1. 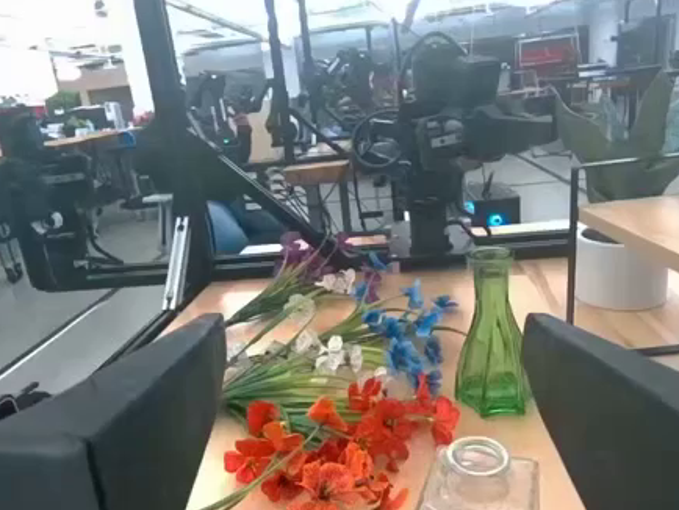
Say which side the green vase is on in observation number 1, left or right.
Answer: Right
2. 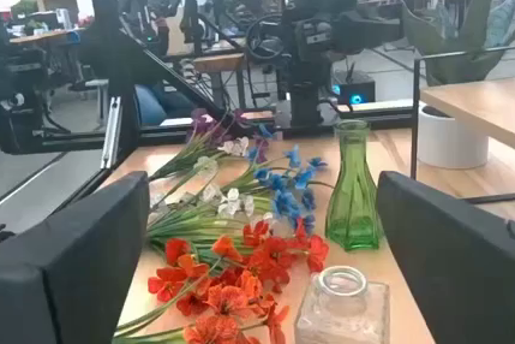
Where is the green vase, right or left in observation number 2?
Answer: Right
